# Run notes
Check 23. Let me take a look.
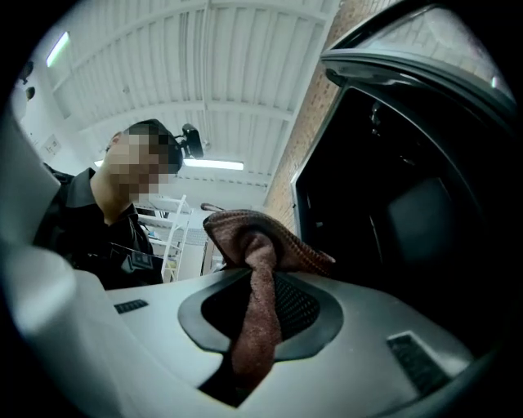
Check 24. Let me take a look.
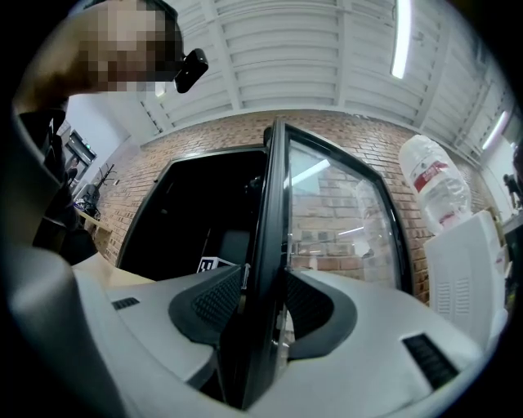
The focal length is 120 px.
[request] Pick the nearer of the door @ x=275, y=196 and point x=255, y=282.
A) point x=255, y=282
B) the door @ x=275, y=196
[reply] A) point x=255, y=282
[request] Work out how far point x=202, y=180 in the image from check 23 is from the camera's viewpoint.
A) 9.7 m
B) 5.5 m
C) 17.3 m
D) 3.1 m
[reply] D) 3.1 m
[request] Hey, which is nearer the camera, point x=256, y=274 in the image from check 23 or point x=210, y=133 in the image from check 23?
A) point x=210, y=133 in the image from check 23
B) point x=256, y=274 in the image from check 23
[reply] B) point x=256, y=274 in the image from check 23
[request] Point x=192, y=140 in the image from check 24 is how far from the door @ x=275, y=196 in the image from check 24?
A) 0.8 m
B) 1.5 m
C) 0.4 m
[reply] B) 1.5 m
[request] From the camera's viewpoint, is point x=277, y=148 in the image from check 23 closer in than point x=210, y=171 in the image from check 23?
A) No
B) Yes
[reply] B) Yes
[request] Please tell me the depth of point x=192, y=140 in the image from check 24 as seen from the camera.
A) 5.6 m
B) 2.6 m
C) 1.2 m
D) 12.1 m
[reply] C) 1.2 m
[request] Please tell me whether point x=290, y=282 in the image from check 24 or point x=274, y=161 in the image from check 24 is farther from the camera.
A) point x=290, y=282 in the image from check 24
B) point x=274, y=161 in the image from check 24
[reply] B) point x=274, y=161 in the image from check 24
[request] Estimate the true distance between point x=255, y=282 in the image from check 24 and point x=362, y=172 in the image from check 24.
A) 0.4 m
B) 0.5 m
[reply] A) 0.4 m
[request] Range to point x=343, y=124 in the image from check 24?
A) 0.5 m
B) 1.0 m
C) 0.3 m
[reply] B) 1.0 m
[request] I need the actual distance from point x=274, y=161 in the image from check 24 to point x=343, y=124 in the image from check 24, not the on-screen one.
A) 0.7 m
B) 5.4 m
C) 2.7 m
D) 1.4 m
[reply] D) 1.4 m
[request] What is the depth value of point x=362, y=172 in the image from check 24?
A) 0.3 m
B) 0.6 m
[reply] A) 0.3 m
